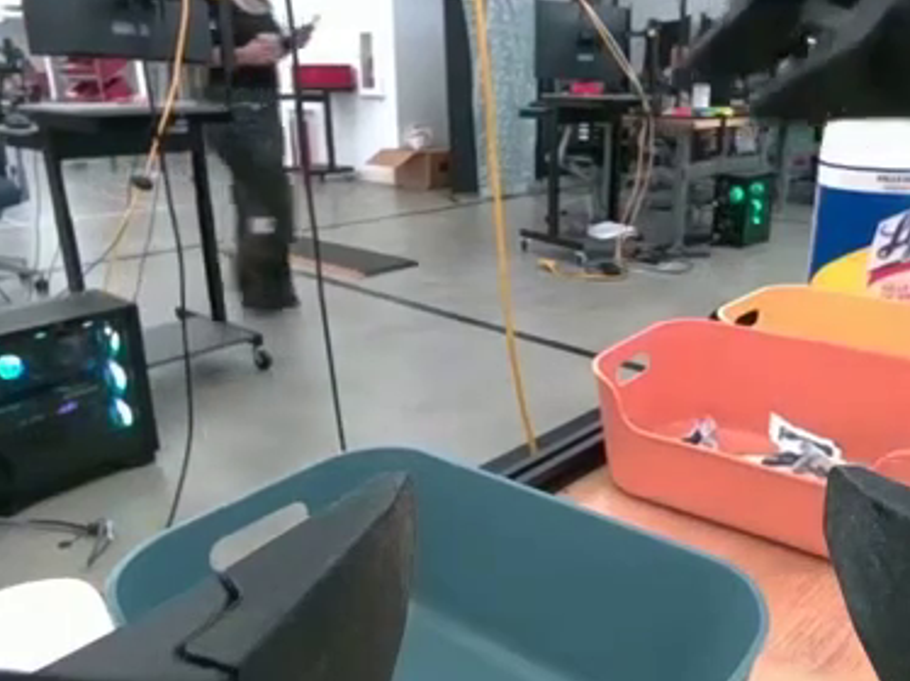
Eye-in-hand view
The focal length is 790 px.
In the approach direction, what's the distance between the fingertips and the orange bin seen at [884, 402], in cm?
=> 36.6 centimeters ahead.
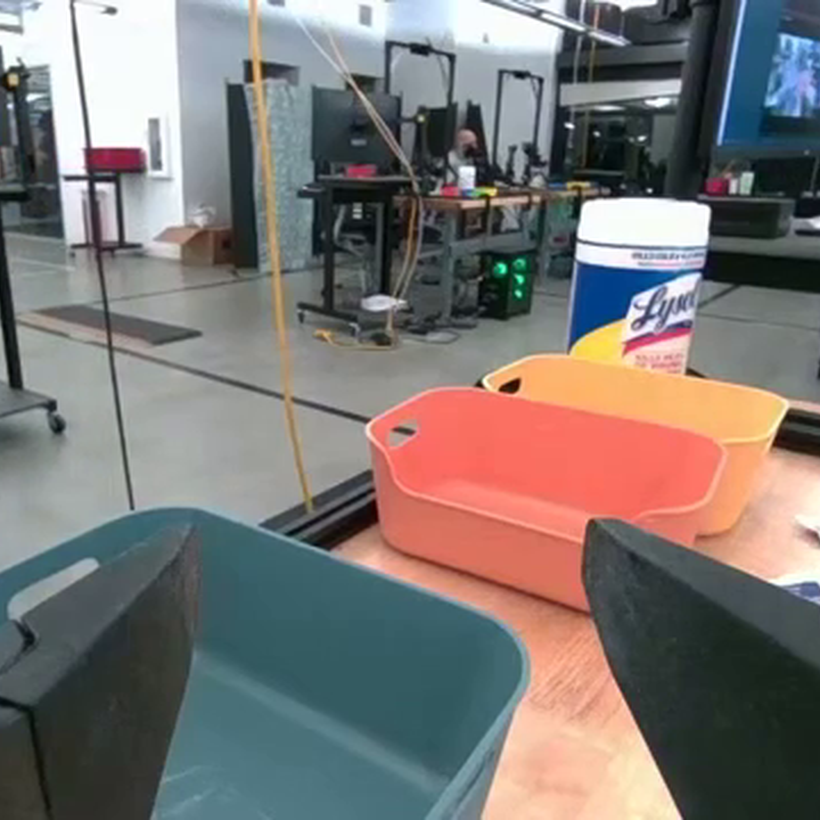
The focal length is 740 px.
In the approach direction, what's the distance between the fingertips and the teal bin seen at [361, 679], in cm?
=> 16.3 centimeters ahead.
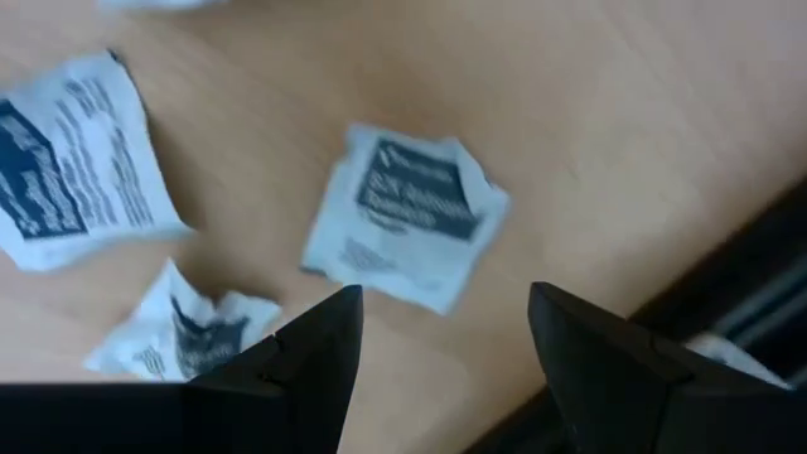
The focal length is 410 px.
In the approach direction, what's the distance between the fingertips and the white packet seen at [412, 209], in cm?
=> 1.2 centimeters ahead.
